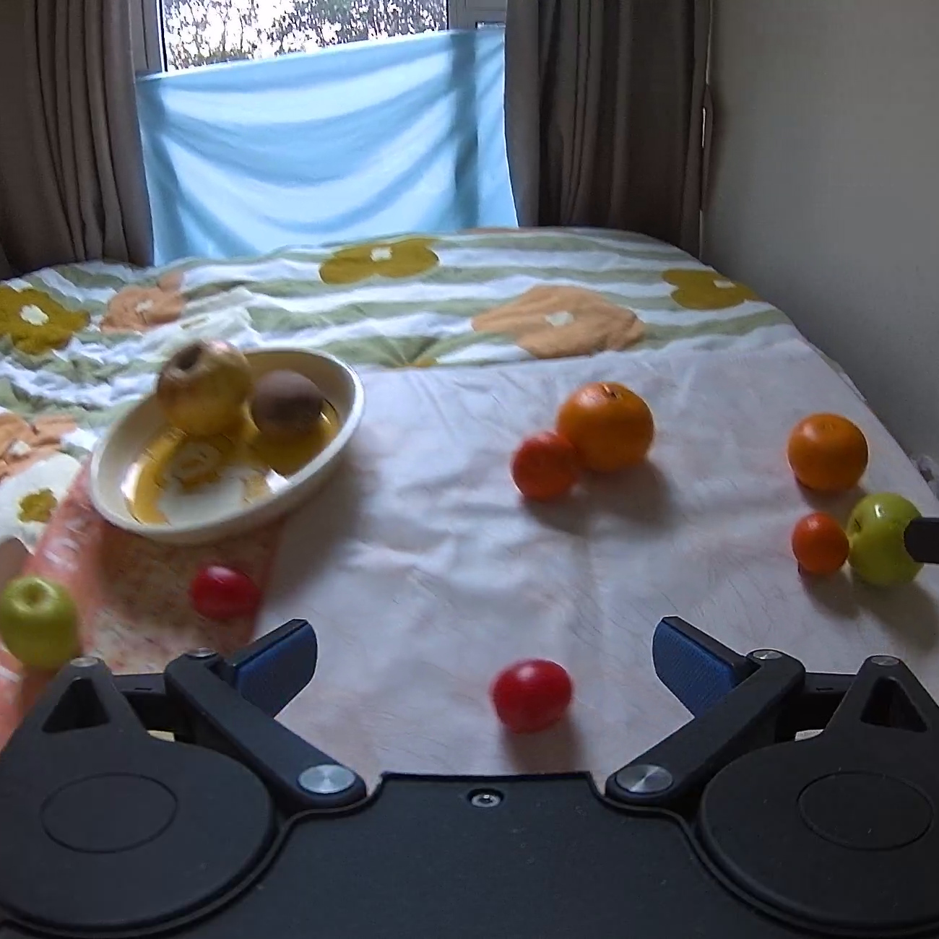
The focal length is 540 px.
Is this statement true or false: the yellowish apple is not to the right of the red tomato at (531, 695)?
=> true
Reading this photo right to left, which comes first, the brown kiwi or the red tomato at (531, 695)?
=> the red tomato
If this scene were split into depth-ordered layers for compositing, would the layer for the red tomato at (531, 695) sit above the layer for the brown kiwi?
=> yes
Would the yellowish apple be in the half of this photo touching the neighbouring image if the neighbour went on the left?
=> yes
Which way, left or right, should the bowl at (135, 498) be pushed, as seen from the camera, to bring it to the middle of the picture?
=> right
